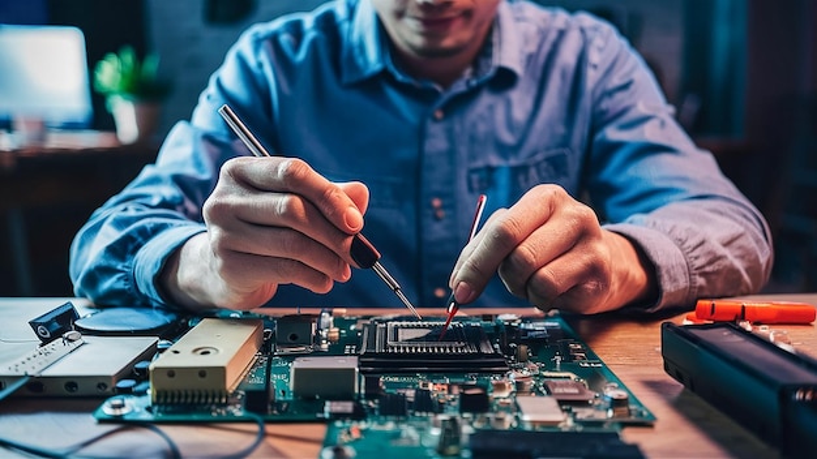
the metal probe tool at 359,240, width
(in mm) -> ~9 millimeters
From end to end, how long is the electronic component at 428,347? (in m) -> ~0.08 meters
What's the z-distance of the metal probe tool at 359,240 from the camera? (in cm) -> ~72 centimeters
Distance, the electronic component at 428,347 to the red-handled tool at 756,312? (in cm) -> ~23 centimeters
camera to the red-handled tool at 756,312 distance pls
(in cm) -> ~78 centimeters
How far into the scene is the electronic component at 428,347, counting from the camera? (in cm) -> ~70 centimeters
